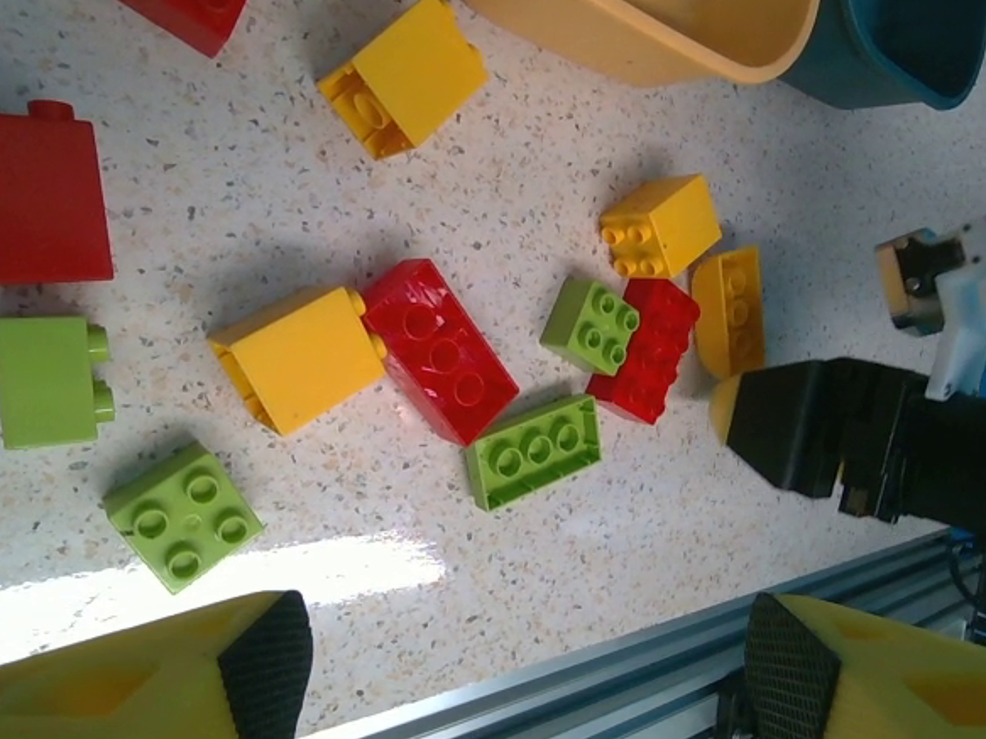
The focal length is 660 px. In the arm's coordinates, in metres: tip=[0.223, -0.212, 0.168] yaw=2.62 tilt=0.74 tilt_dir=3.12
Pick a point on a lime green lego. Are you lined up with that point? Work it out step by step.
Lime green lego: pixel (54, 403)
Going straight down, the gripper lands at: (232, 436)
Error right in the image: about -0.048 m
Error up in the image: about 0.021 m
Image right, in the arm's axes = (cos(yaw), sin(yaw)) = (cos(2.62), sin(2.62)) = (-0.867, 0.498)
Image up, in the arm's axes = (-sin(yaw), cos(yaw)) = (-0.498, -0.867)
Move = error right * image right + error up * image up = -0.048 * (-0.867, 0.498) + 0.021 * (-0.498, -0.867) = (0.031, -0.042) m
Target = tip + move = (0.223, -0.212) + (0.031, -0.042) = (0.254, -0.254) m
Distance to move = sqrt(0.031^2 + (-0.042)^2) = 0.052 m
Lined up (within 0.02 m)? 0.052 >= 0.02, so no
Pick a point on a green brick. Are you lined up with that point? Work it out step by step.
Green brick: pixel (543, 445)
Going straight down, the gripper lands at: (232, 436)
Error right in the image: about 0.124 m
Error up in the image: about -0.020 m
Image right, in the arm's axes = (cos(yaw), sin(yaw)) = (cos(2.62), sin(2.62)) = (-0.867, 0.498)
Image up, in the arm's axes = (-sin(yaw), cos(yaw)) = (-0.498, -0.867)
Move = error right * image right + error up * image up = 0.124 * (-0.867, 0.498) + (-0.020) * (-0.498, -0.867) = (-0.098, 0.079) m
Target = tip + move = (0.223, -0.212) + (-0.098, 0.079) = (0.125, -0.133) m
Distance to move = sqrt((-0.098)^2 + 0.079^2) = 0.126 m
Lined up (within 0.02 m)? 0.126 >= 0.02, so no
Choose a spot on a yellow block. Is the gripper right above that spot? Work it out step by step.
Yellow block: pixel (415, 73)
Going straight down, the gripper lands at: (232, 436)
Error right in the image: about 0.053 m
Error up in the image: about 0.115 m
Image right, in the arm's axes = (cos(yaw), sin(yaw)) = (cos(2.62), sin(2.62)) = (-0.867, 0.498)
Image up, in the arm's axes = (-sin(yaw), cos(yaw)) = (-0.498, -0.867)
Move = error right * image right + error up * image up = 0.053 * (-0.867, 0.498) + 0.115 * (-0.498, -0.867) = (-0.103, -0.073) m
Target = tip + move = (0.223, -0.212) + (-0.103, -0.073) = (0.120, -0.285) m
Distance to move = sqrt((-0.103)^2 + (-0.073)^2) = 0.126 m
Lined up (within 0.02 m)? 0.126 >= 0.02, so no
